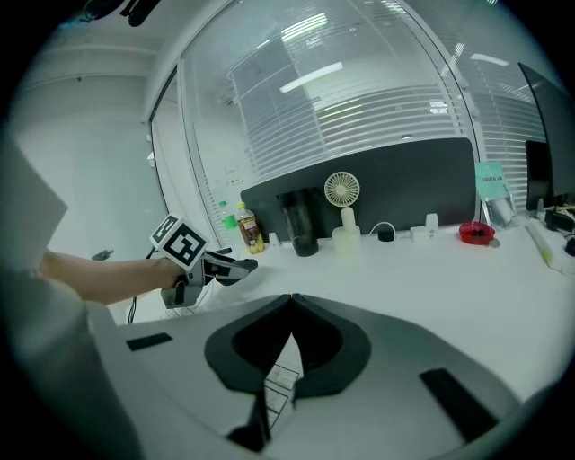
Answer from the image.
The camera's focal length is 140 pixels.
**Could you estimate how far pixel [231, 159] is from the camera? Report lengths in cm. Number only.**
59.5

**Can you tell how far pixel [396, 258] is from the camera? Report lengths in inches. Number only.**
10.1

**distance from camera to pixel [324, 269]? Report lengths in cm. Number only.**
31.0

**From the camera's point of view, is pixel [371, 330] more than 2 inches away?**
Yes.

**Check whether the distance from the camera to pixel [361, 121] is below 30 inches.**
Yes.

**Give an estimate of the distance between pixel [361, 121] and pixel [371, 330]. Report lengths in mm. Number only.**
513

